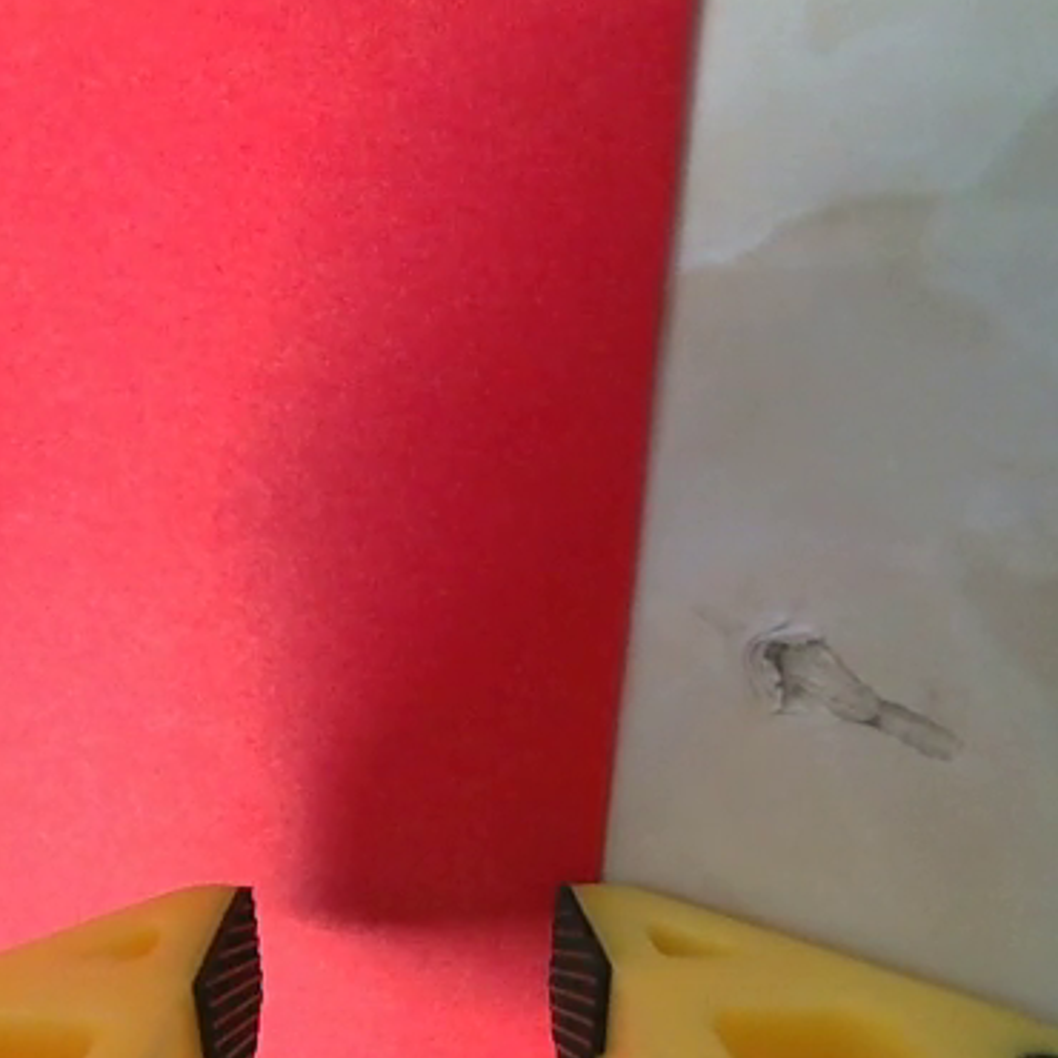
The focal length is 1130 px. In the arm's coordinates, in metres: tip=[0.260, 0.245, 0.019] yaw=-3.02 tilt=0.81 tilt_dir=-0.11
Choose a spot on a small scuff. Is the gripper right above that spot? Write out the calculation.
Small scuff: pixel (844, 690)
Spot straight below the gripper: (445, 916)
Offset right in the image ≈ 0.030 m
Offset up in the image ≈ 0.029 m
Image right, in the arm's axes = (cos(yaw), sin(yaw)) = (cos(-3.02), sin(-3.02)) = (-0.993, -0.121)
Image up, in the arm's axes = (-sin(yaw), cos(yaw)) = (0.121, -0.993)
Move = offset right × image right + offset up × image up = 0.030 × (-0.993, -0.121) + 0.029 × (0.121, -0.993) = (-0.026, -0.032) m
New position = tip + move = (0.260, 0.245) + (-0.026, -0.032) = (0.234, 0.213) m
Distance to move = √((-0.026)² + (-0.032)²) = 0.041 m
Lined up (within 0.02 m)? 0.041 ≥ 0.02, so no
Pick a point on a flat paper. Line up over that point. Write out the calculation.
Flat paper: pixel (201, 333)
Spot straight below the gripper: (445, 916)
Offset right in the image ≈ -0.018 m
Offset up in the image ≈ 0.050 m
Image right, in the arm's axes = (cos(yaw), sin(yaw)) = (cos(-3.02), sin(-3.02)) = (-0.993, -0.121)
Image up, in the arm's axes = (-sin(yaw), cos(yaw)) = (0.121, -0.993)
Move = offset right × image right + offset up × image up = -0.018 × (-0.993, -0.121) + 0.050 × (0.121, -0.993) = (0.024, -0.047) m
New position = tip + move = (0.260, 0.245) + (0.024, -0.047) = (0.284, 0.198) m
Distance to move = √(0.024² + (-0.047)²) = 0.053 m
Lined up before the move (within 0.02 m)? 0.053 ≥ 0.02, so no
